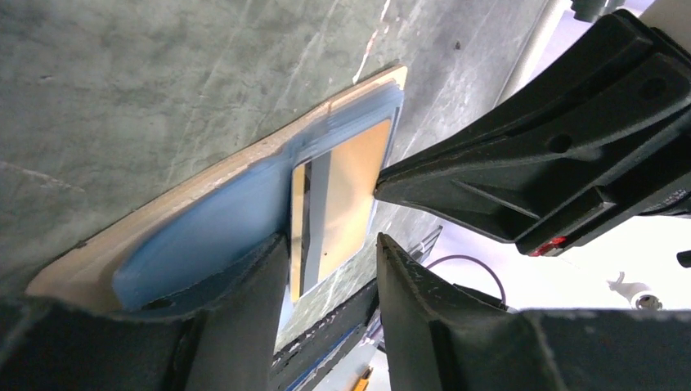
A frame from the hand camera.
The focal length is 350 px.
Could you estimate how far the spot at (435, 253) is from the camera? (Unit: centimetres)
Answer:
79.2 cm
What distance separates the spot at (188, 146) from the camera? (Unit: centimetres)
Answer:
8.9 cm
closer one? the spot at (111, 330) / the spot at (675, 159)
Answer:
The spot at (111, 330)
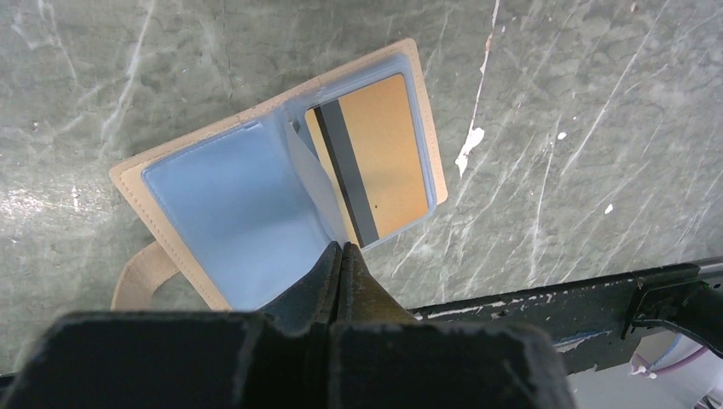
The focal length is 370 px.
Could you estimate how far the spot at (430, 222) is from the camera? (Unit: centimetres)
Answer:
25.0 cm
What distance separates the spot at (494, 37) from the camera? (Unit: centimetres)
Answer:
21.7 cm
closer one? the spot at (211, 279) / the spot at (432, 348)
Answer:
The spot at (432, 348)
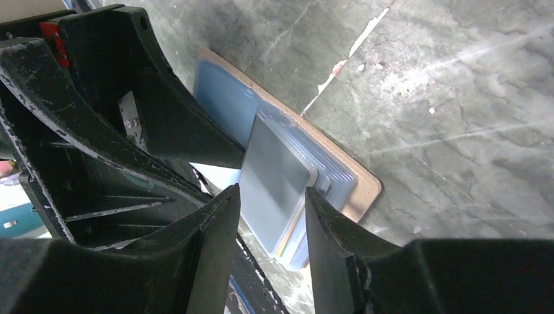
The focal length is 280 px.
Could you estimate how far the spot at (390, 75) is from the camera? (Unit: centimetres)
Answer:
12.1 cm
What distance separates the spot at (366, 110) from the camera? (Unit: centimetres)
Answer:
13.4 cm
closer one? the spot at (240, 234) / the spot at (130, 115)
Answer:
The spot at (130, 115)
